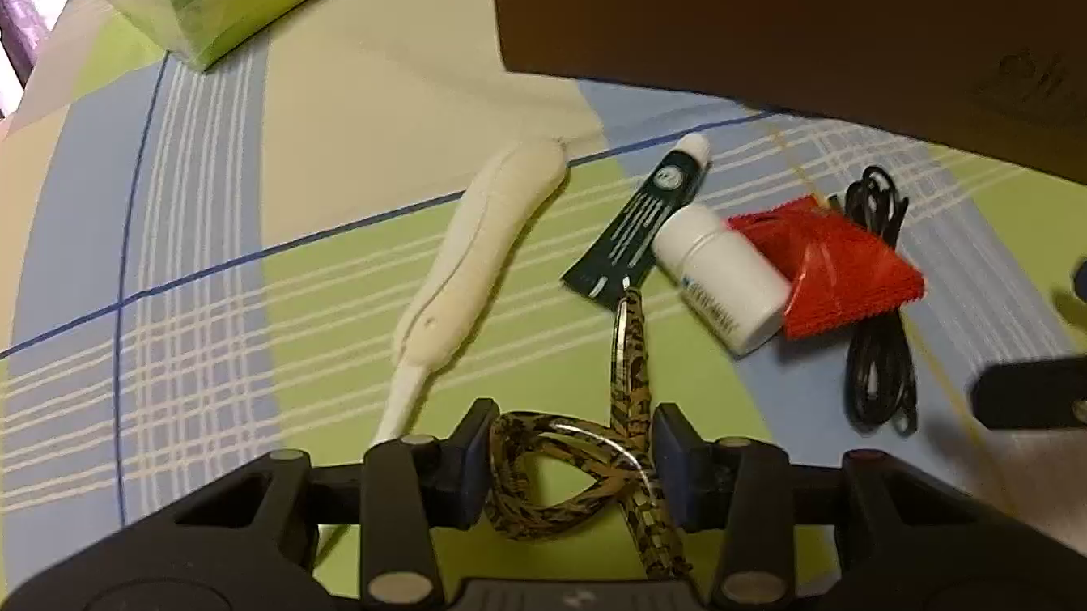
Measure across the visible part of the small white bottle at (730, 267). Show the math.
Real span: about 2.8 cm
Edges: (690, 304), (754, 247)
Span in pixels = sqrt((754 - 690)^2 + (304 - 247)^2) = 86 px
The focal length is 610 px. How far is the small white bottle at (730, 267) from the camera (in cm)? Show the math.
Depth = focal length * real span / span in pixels = 610 * 2.8 / 86 = 19.9 cm
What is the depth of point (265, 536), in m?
0.07
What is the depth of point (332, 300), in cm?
20.8
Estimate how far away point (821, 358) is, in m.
0.20
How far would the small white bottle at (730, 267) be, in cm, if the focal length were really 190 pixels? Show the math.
Depth = focal length * real span / span in pixels = 190 * 2.8 / 86 = 6.2 cm
